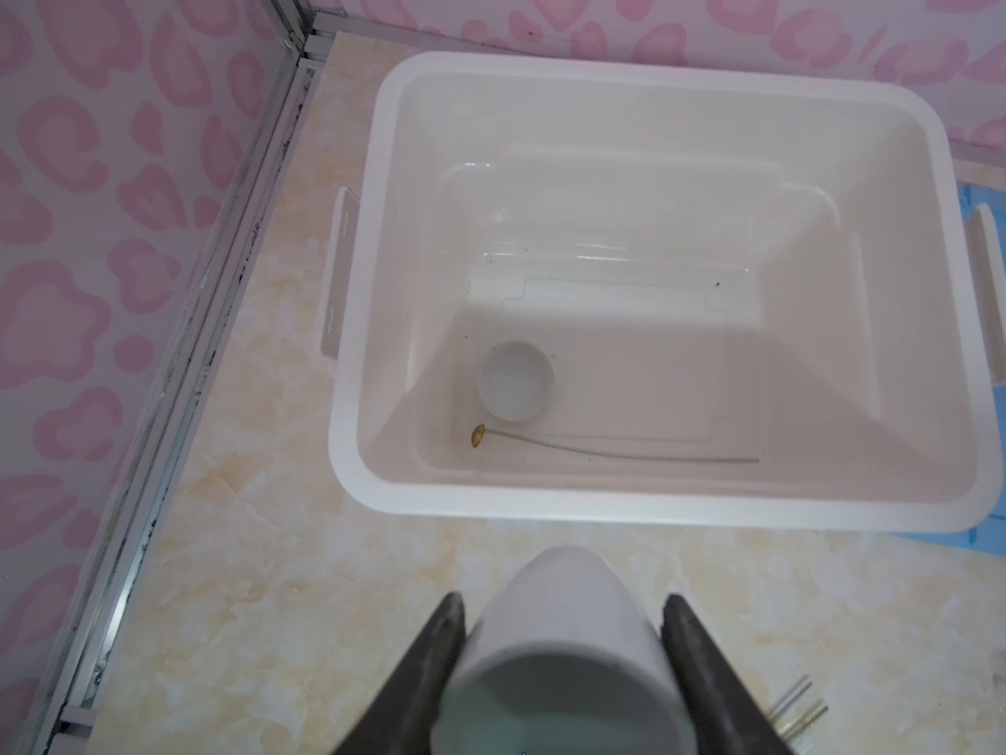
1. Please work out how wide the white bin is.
23.6 cm
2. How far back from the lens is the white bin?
36.2 cm
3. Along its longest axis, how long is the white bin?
34.6 cm
